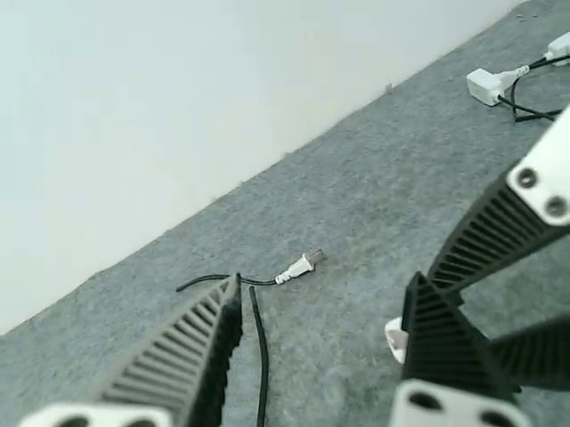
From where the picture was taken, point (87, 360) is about 0.407 m away.
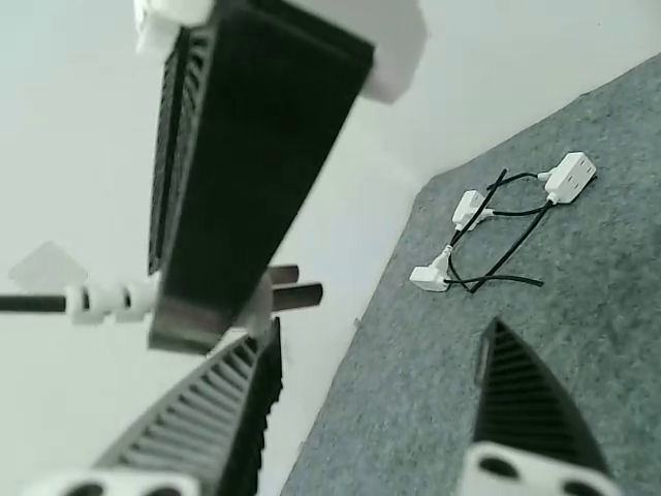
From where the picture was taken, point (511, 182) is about 0.620 m away.
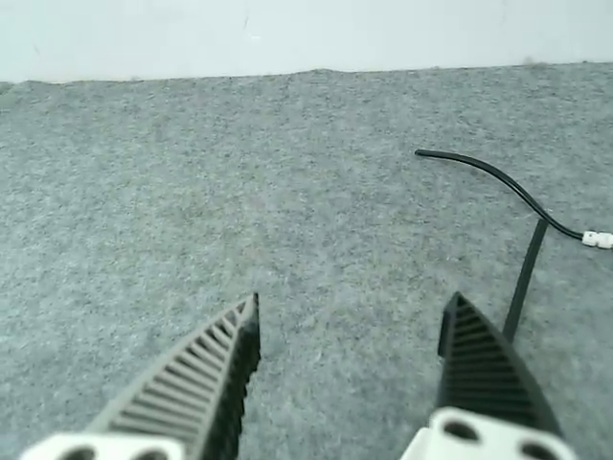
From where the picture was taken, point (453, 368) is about 0.090 m away.
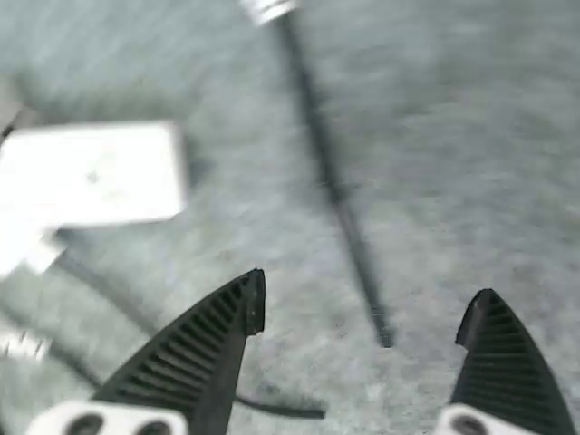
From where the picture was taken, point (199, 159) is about 0.136 m away.
